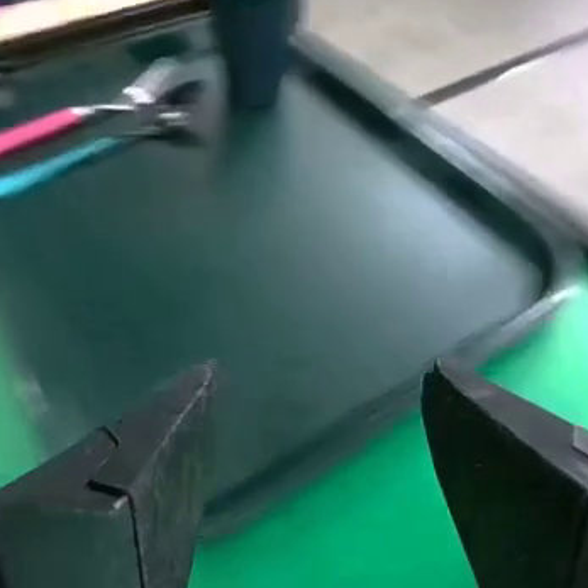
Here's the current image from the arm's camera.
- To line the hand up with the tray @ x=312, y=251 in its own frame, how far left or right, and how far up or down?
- 0.5 in right, 2.2 in down
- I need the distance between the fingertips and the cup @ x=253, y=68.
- 16.5 in
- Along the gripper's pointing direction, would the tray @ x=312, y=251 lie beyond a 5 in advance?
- yes
